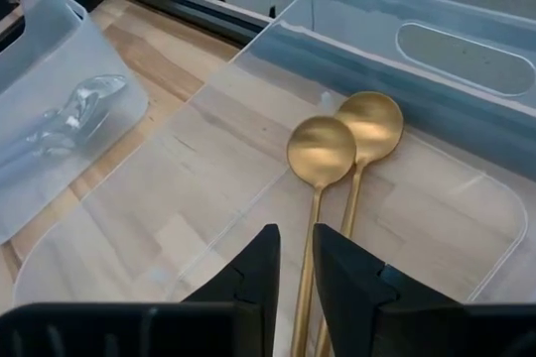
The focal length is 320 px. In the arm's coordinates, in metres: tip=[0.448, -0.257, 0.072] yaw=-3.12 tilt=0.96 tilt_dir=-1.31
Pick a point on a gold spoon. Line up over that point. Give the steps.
Gold spoon: at (322, 145)
Spot straight below the gripper: (334, 284)
Error right in the picture ≈ 0.004 m
Error up in the picture ≈ 0.067 m
Picture right, in the arm's axes = (cos(yaw), sin(yaw)) = (cos(-3.12), sin(-3.12)) = (-1.000, -0.022)
Picture up, in the arm's axes = (-sin(yaw), cos(yaw)) = (0.022, -1.000)
Move = error right · picture right + error up · picture up = 0.004 · (-1.000, -0.022) + 0.067 · (0.022, -1.000) = (-0.003, -0.067) m
New position = tip + move = (0.448, -0.257) + (-0.003, -0.067) = (0.445, -0.324) m
Distance to move = √((-0.003)² + (-0.067)²) = 0.067 m
Lined up before the move (within 0.02 m)? 0.067 ≥ 0.02, so no
